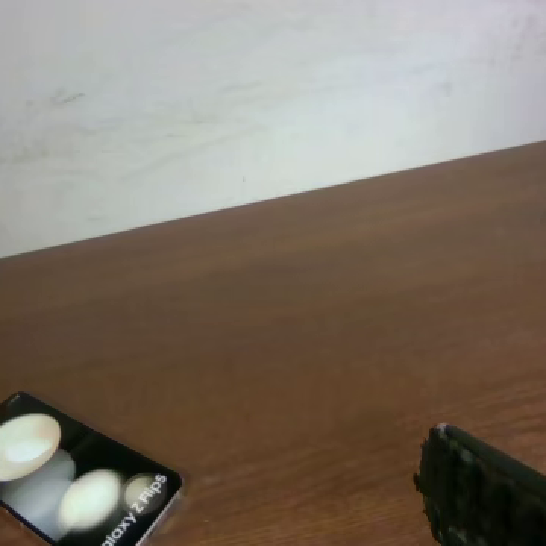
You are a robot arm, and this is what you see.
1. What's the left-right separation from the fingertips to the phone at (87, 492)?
Left 6.6 centimetres
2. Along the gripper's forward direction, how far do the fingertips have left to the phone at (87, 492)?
13.2 centimetres
